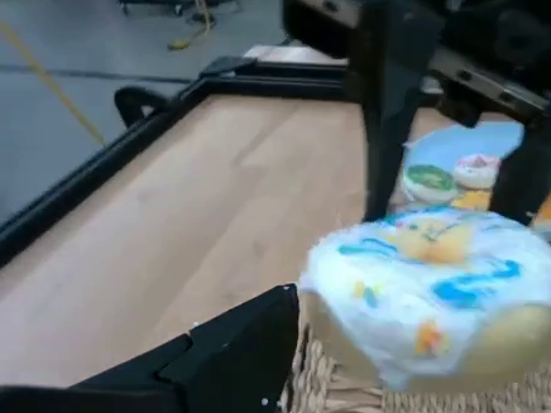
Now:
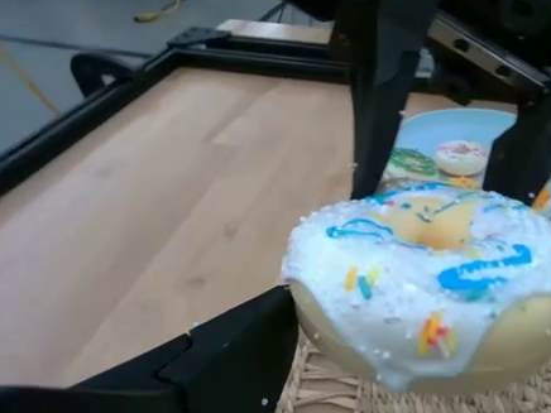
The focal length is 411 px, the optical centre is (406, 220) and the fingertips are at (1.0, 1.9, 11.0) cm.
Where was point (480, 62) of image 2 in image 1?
[483, 90]
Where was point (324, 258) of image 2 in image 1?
[336, 272]
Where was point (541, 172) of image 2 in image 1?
[541, 192]
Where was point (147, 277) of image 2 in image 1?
[185, 293]
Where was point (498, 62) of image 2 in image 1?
[499, 90]
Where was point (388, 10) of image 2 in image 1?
[393, 52]
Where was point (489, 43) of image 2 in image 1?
[490, 72]
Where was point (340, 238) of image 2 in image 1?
[351, 255]
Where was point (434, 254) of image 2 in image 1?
[433, 269]
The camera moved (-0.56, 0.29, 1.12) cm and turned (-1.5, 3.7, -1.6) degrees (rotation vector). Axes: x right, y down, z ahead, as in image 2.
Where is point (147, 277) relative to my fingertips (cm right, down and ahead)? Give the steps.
In image 1: (185, 293)
Lens distortion: small
With the camera's turn undone = (185, 293) rotated by (1.5, -3.7, 1.6) degrees = (149, 278)
Parallax in x = 149 - 147 = 2 px, too small to triangulate
Estimated depth ~ 28.0 cm
Right of the camera ~ -17.9 cm
Down from the camera ~ 3.9 cm
Offset = (right, down, depth) - fingertips = (-17.9, 3.9, 28.0) - (1.0, 1.9, 11.0) = (-18.9, 2.0, 17.0) cm
Between the fingers? no
